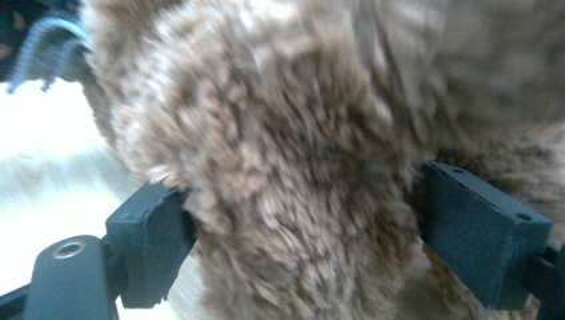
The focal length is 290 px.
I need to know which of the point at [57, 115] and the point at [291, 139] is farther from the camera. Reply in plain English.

As for the point at [57, 115] and the point at [291, 139], the farther away is the point at [57, 115].

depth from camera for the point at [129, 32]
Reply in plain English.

Along the camera's viewing axis, the point at [129, 32] is 0.083 m out.

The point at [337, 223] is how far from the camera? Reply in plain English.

The scene depth at the point at [337, 223] is 0.080 m.

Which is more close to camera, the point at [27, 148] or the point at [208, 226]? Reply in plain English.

Between the point at [27, 148] and the point at [208, 226], the lens is nearest to the point at [208, 226].

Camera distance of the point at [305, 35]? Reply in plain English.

The picture puts the point at [305, 35] at a depth of 0.069 m.

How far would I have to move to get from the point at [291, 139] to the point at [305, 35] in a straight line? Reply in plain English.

As the crow flies, the point at [291, 139] to the point at [305, 35] is 0.026 m.

